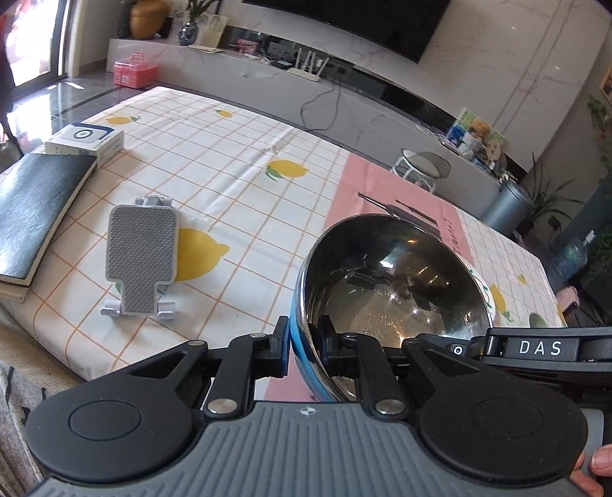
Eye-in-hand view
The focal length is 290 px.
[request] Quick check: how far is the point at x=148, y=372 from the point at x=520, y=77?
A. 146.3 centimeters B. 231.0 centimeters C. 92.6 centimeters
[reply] B
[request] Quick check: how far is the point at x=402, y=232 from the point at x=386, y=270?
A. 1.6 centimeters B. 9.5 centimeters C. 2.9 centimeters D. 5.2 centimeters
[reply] C
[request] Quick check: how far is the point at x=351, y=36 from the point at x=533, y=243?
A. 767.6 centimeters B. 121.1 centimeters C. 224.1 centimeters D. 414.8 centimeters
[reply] C
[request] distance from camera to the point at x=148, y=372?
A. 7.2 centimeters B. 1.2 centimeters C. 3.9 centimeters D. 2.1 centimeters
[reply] A
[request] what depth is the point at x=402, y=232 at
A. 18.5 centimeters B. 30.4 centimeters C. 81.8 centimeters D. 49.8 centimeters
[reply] A
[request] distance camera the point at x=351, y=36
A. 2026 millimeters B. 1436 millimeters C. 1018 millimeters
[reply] B
